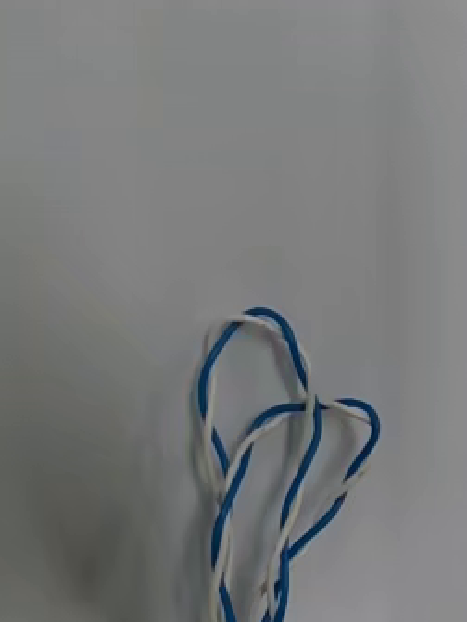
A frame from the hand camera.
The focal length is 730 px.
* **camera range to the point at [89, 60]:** 3.7 in
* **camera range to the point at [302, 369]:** 4.1 in
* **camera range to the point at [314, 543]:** 4.3 in
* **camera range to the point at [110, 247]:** 3.8 in
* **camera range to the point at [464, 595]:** 4.5 in
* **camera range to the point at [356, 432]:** 4.2 in
